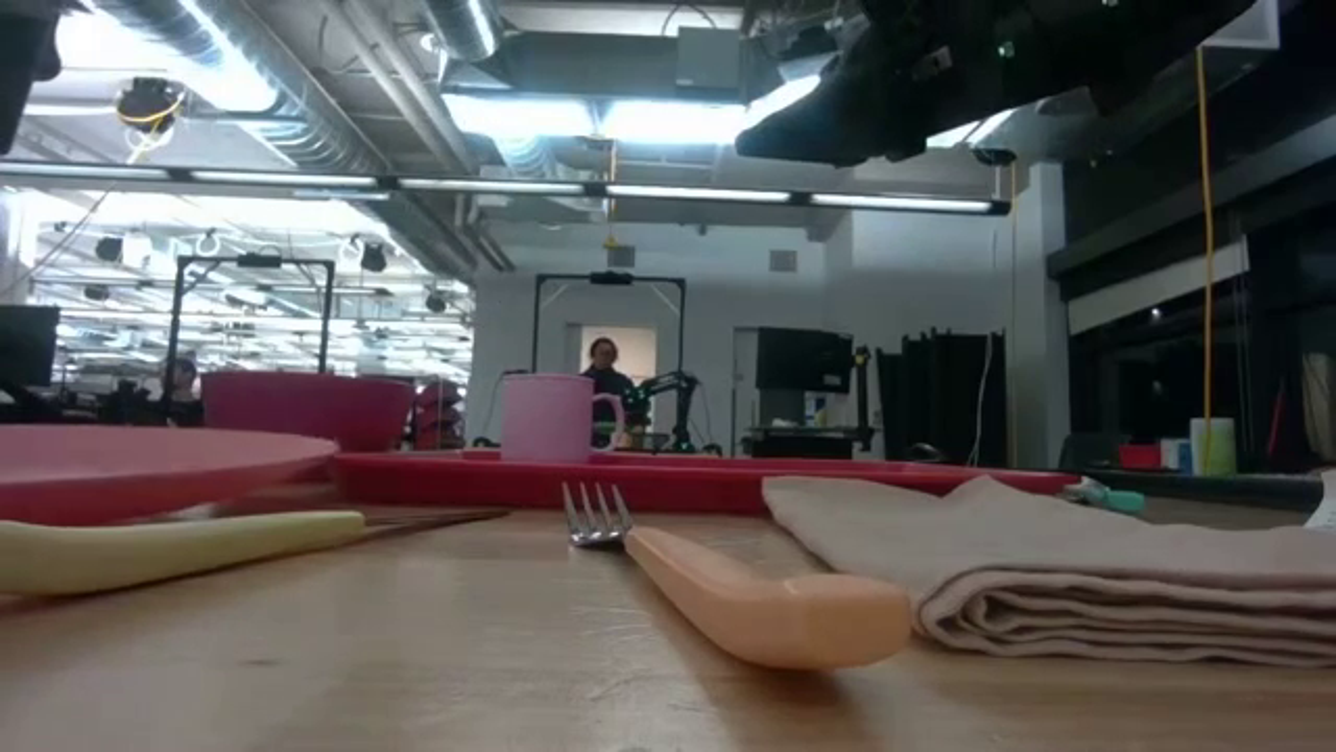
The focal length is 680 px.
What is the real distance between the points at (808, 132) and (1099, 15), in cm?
15.4
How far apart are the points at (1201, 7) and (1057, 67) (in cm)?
7.8
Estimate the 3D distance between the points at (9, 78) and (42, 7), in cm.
2.4
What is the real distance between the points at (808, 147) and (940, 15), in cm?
9.2
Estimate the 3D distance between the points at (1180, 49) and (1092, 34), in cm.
7.0
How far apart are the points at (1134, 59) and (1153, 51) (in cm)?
1.7
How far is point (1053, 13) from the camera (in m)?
0.34
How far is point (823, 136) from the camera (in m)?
0.35
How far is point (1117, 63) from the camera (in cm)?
35.9
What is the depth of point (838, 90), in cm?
34.7
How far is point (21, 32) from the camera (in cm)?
13.1
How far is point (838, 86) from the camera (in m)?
0.34
